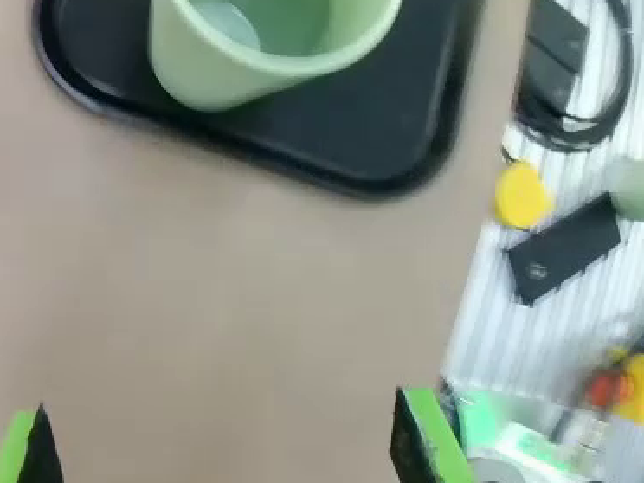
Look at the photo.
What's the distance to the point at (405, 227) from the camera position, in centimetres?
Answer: 37.5 centimetres
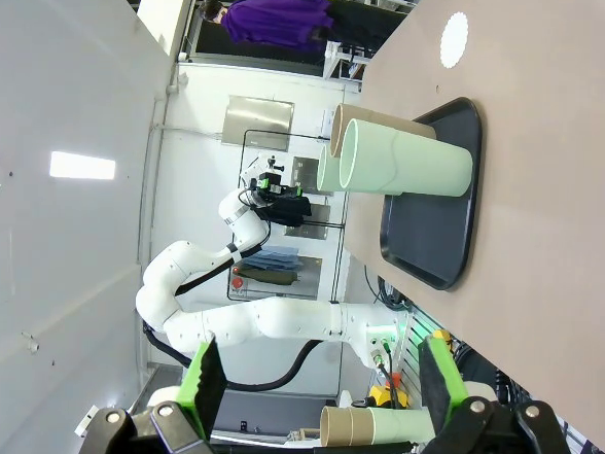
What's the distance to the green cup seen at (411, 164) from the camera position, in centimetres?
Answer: 42.3 centimetres
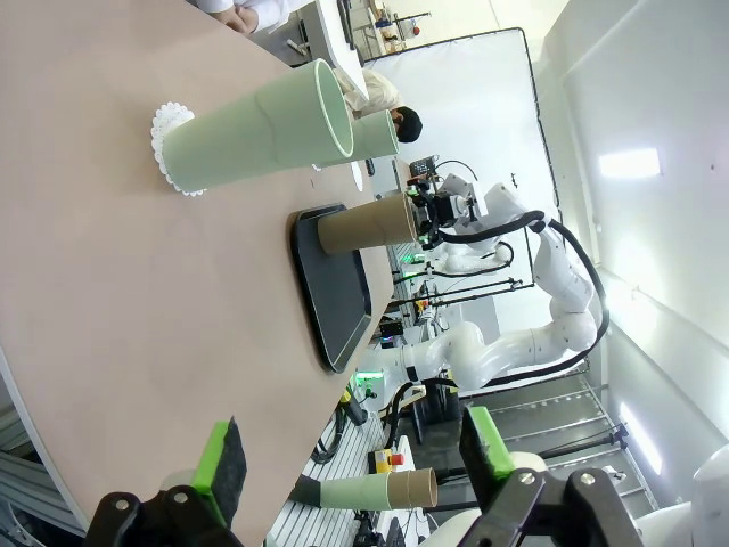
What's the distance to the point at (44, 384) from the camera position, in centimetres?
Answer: 18.2 centimetres
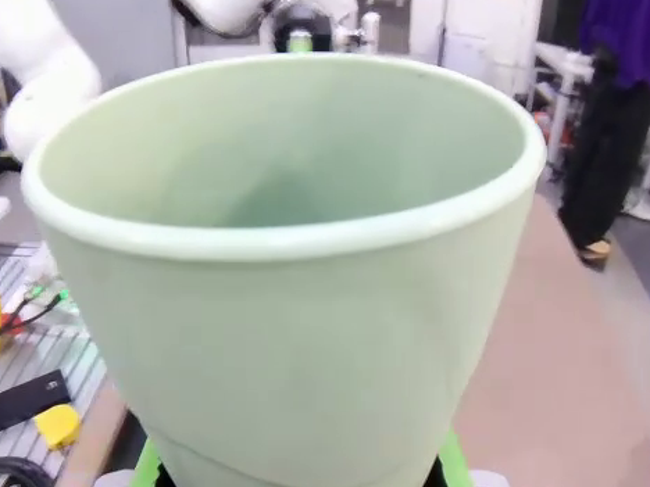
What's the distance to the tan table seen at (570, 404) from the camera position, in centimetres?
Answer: 47.2 centimetres
